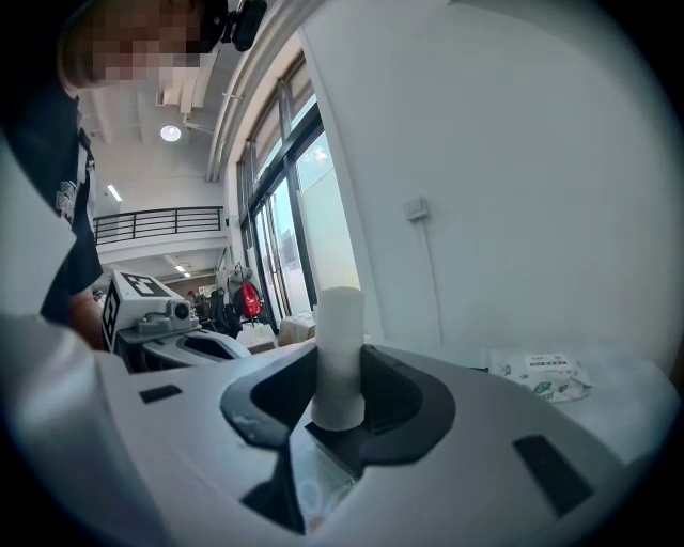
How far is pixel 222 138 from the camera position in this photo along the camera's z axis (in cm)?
252.3

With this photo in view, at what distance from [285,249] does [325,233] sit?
0.818 meters

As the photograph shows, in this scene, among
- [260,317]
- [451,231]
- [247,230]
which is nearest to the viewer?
[451,231]

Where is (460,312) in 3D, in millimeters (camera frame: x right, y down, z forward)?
(461, 170, 539)

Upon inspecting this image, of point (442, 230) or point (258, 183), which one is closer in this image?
point (442, 230)

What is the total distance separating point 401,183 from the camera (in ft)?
2.060

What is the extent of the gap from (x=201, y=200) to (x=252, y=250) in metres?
2.501

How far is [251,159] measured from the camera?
2.694 m

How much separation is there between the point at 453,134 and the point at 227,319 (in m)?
3.797

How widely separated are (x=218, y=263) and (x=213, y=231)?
3.927 ft

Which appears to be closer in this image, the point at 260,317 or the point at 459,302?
the point at 459,302

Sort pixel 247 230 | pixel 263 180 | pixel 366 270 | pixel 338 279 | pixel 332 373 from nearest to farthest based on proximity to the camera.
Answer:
pixel 332 373, pixel 366 270, pixel 338 279, pixel 263 180, pixel 247 230

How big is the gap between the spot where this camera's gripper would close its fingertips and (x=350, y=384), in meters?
0.029

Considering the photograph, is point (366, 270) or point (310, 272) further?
point (310, 272)

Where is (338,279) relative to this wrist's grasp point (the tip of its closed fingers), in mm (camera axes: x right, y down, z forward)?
(-30, 44, 1396)

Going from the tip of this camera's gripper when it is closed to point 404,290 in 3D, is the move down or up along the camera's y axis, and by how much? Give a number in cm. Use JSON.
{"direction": "down", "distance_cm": 4.2}

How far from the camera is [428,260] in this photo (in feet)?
1.997

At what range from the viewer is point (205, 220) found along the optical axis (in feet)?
11.413

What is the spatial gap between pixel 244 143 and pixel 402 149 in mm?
4135

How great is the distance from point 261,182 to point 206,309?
2.906 meters

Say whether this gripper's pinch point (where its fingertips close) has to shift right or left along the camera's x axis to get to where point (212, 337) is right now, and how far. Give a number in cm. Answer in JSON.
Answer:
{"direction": "left", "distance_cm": 13.7}

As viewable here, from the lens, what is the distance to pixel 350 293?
0.102 m

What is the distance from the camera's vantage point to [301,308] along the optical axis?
2046mm

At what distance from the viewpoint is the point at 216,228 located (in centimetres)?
370.0

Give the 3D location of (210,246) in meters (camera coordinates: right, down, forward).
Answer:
(-3.537, -0.611, 3.600)

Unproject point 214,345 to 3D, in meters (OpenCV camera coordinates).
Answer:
(-0.140, 0.084, 0.140)

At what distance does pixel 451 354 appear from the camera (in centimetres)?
56.9
